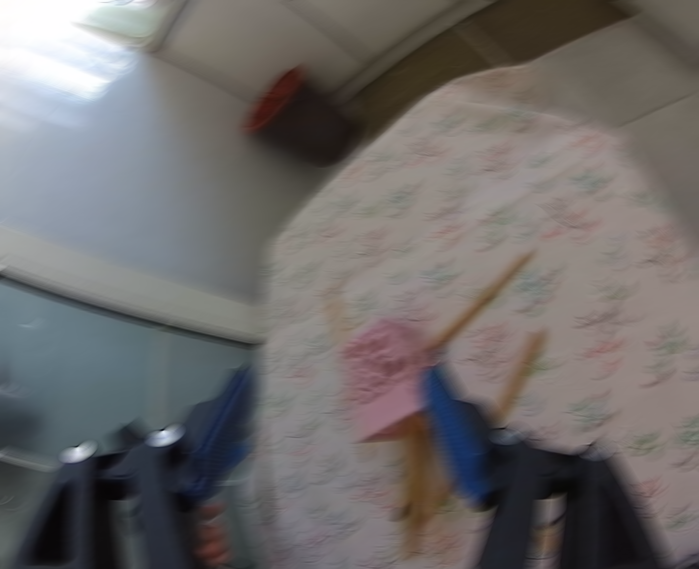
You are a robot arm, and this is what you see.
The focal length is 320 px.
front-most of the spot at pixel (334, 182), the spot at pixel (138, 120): The spot at pixel (334, 182).
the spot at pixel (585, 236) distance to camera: 9.5 inches.
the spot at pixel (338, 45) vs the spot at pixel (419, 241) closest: The spot at pixel (419, 241).
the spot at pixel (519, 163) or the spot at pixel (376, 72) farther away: The spot at pixel (376, 72).
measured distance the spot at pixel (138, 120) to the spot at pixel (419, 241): 31.4 inches.
